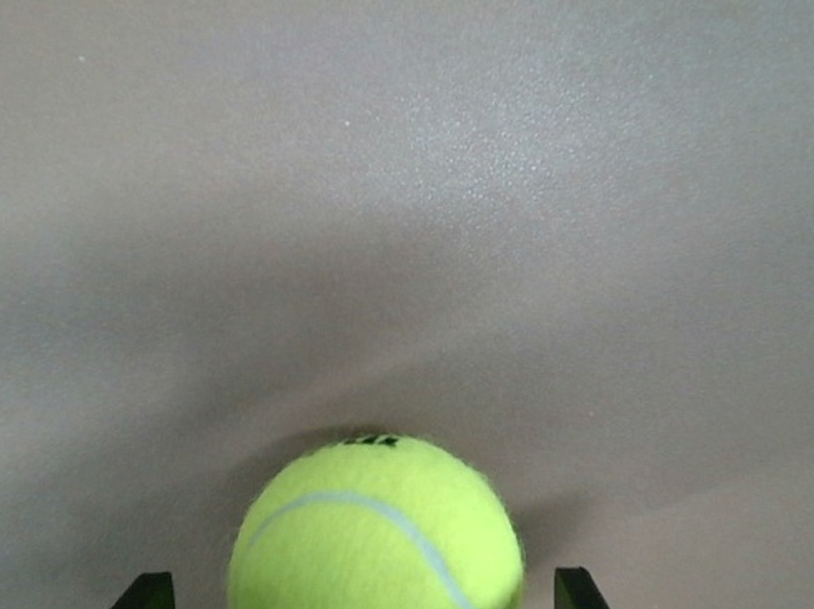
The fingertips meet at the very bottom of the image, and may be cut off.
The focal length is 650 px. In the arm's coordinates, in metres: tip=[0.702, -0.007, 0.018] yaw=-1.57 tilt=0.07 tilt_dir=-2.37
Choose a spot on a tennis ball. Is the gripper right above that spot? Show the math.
Tennis ball: at (377, 569)
Going straight down, the gripper lands at: (365, 583)
Gap right in the image ≈ 0.002 m
Gap up in the image ≈ 0.024 m
Image right, in the arm's axes = (cos(yaw), sin(yaw)) = (cos(-1.57), sin(-1.57)) = (0.001, -1.000)
Image up, in the arm's axes = (-sin(yaw), cos(yaw)) = (1.000, 0.001)
Move = gap right × image right + gap up × image up = 0.002 × (0.001, -1.000) + 0.024 × (1.000, 0.001) = (0.024, -0.002) m
Goal = tip + move = (0.702, -0.007) + (0.024, -0.002) = (0.726, -0.009) m
Distance to move = √(0.024² + (-0.002)²) = 0.024 m
Lined up (within 0.02 m)? 0.024 ≥ 0.02, so no
